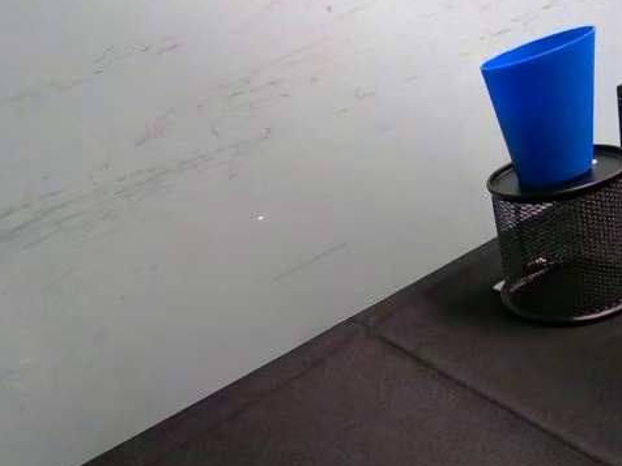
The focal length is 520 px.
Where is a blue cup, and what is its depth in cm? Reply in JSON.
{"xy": [541, 82], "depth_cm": 30.0}
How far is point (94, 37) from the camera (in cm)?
57.7
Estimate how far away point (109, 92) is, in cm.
59.9
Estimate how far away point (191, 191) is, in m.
0.663
